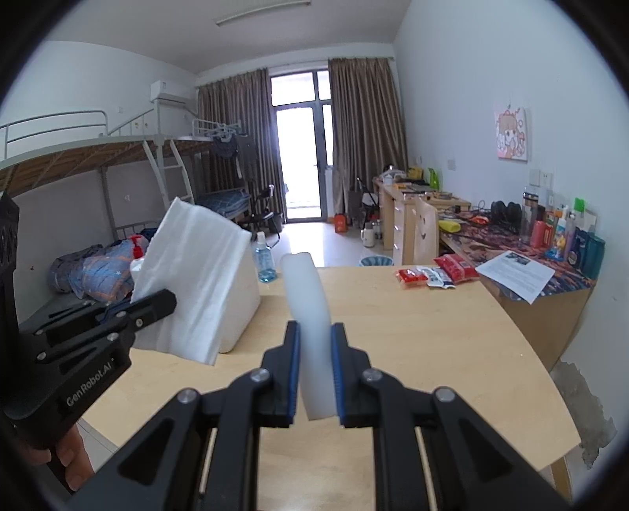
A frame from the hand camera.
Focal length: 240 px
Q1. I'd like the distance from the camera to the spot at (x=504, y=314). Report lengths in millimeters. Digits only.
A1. 373

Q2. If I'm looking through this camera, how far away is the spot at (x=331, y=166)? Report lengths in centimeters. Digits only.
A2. 345.5

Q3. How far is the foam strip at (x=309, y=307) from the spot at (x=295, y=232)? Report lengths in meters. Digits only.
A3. 3.356

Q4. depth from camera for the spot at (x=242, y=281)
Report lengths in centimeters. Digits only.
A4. 41.6

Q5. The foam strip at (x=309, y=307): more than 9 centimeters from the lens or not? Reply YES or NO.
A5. YES

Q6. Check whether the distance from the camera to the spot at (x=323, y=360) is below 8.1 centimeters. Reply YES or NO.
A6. NO

